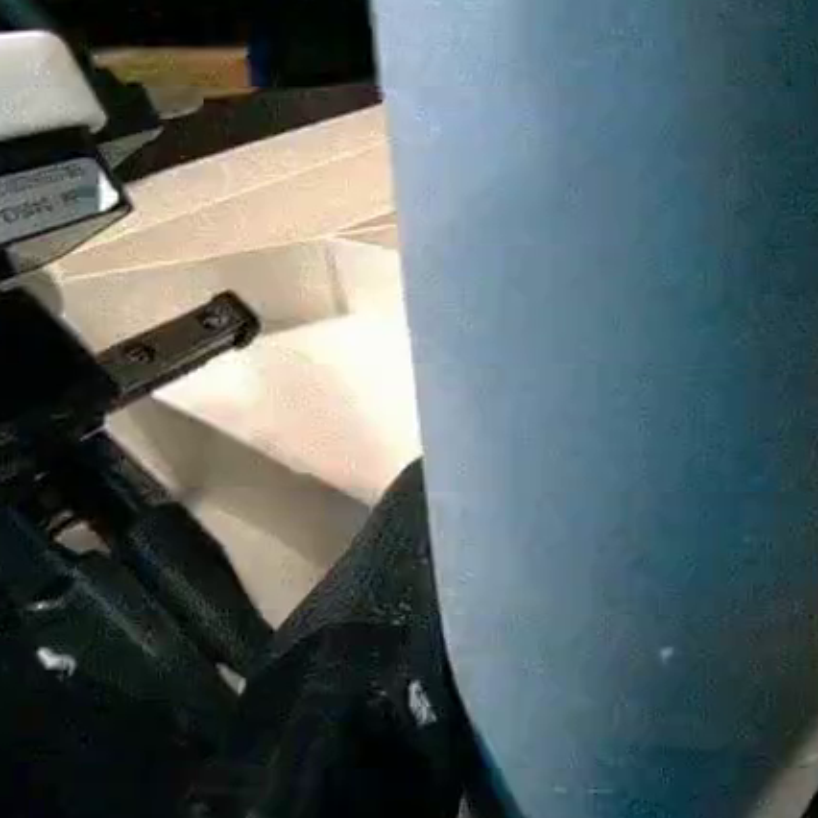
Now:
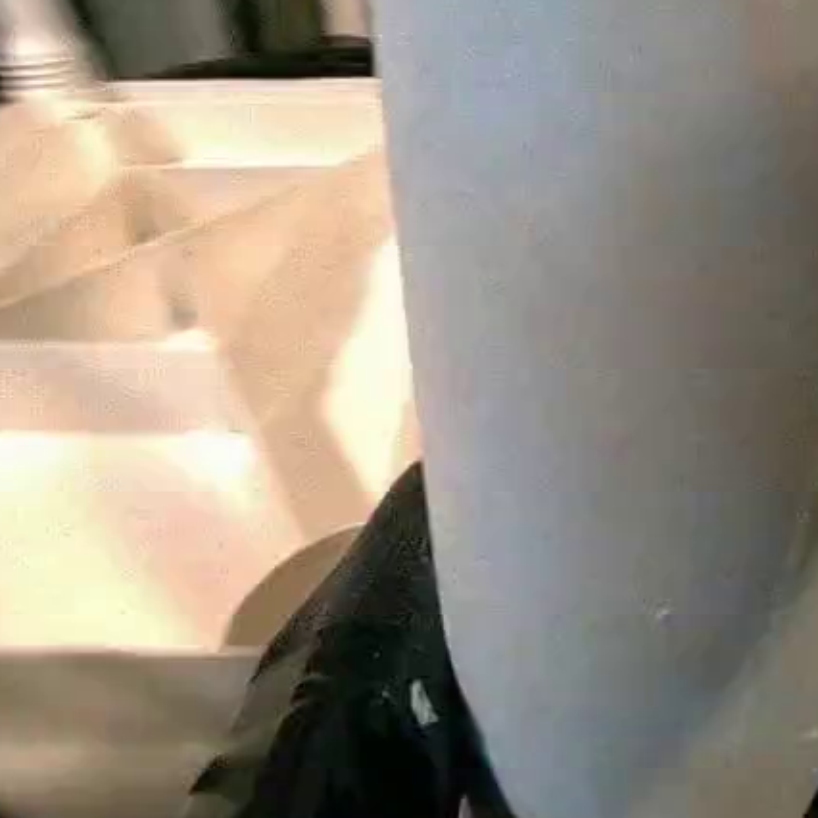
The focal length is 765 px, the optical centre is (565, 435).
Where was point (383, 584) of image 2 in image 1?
on the gripper
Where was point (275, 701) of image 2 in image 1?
on the gripper
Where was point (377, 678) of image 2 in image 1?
on the gripper
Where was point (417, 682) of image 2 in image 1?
on the gripper
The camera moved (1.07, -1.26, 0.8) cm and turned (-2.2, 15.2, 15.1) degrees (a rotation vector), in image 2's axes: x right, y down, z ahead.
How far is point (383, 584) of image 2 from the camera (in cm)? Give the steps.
Same point in image 1: it moves with the camera, so can't triangulate
Depth by eye ≈ 7.0 cm
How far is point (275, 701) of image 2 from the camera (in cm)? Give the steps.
Same point in image 1: it moves with the camera, so can't triangulate
Depth by eye ≈ 5.9 cm
